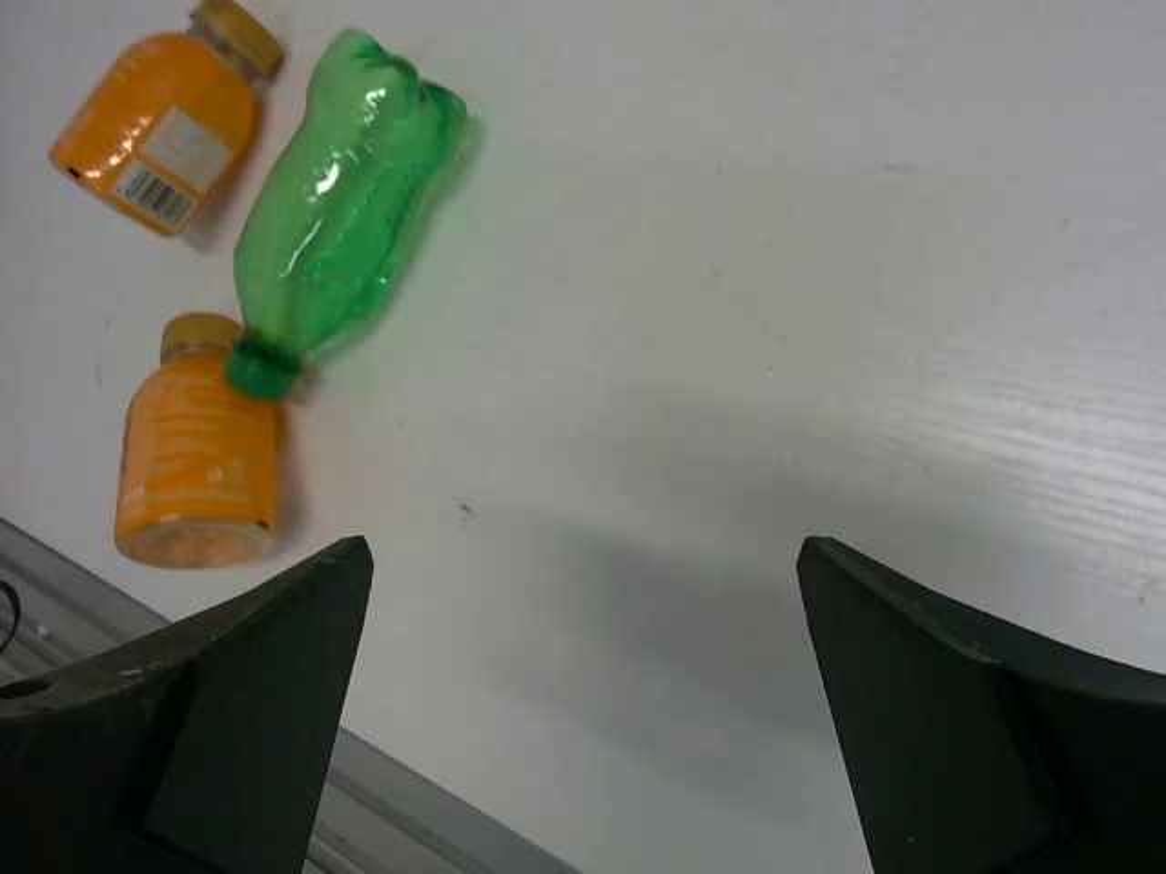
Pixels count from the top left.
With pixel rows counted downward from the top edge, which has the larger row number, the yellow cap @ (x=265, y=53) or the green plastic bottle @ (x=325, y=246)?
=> the green plastic bottle
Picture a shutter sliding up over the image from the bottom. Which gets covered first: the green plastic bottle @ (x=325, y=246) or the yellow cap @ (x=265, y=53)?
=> the green plastic bottle
